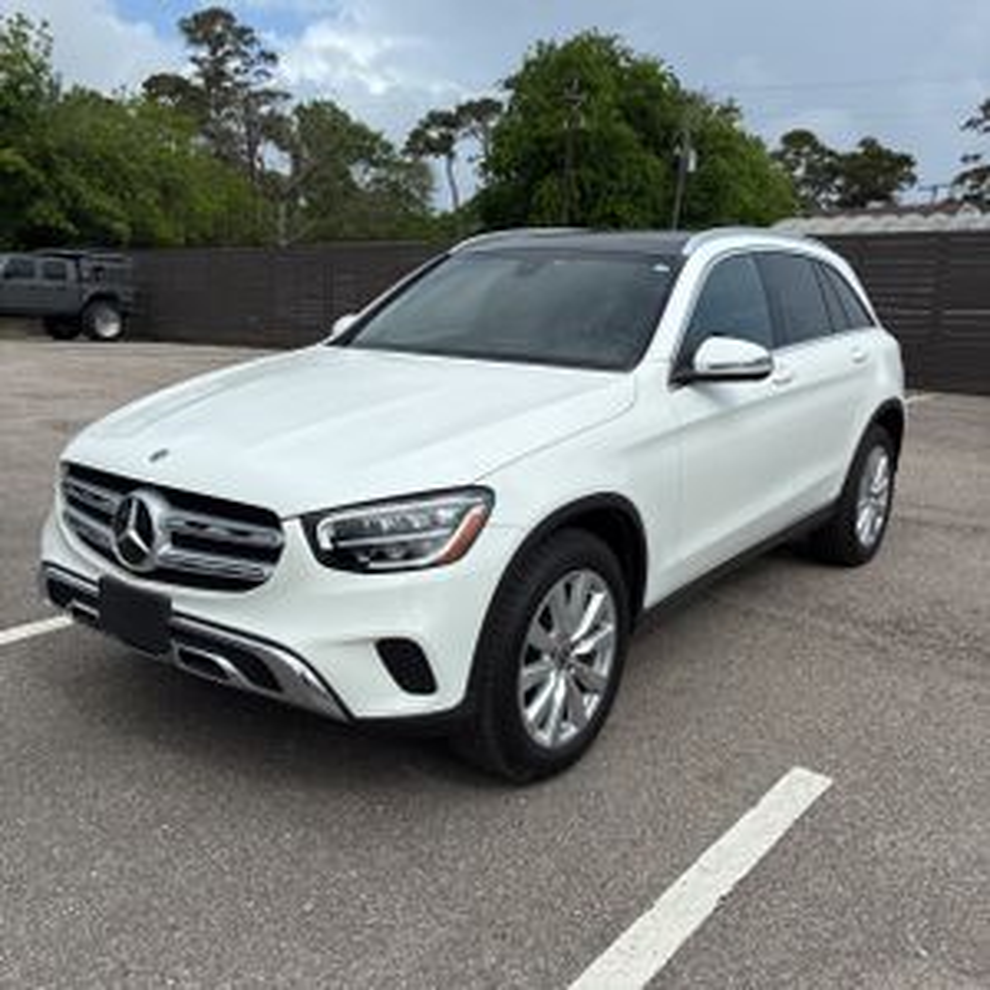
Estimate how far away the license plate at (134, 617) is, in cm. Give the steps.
Edges: (97, 604), (170, 629)
Physical size ≈ 21.4 cm
Size in the image = sqrt((170 - 97)^2 + (629 - 604)^2) = 77 px
Focal length ≈ 990 px
Depth = focal length * physical size / size in the image = 990 * 21.4 / 77 = 275.1 cm
